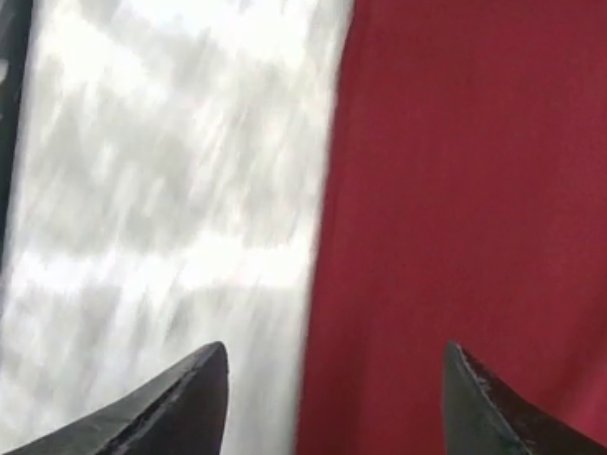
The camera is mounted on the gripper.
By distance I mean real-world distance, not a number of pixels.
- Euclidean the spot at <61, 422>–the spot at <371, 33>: 156 mm.
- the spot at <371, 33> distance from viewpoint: 189 mm.
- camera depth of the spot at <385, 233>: 200 mm.
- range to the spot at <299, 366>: 210 mm.
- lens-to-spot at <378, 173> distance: 197 mm.
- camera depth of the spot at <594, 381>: 210 mm.
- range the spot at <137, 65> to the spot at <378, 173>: 76 mm.
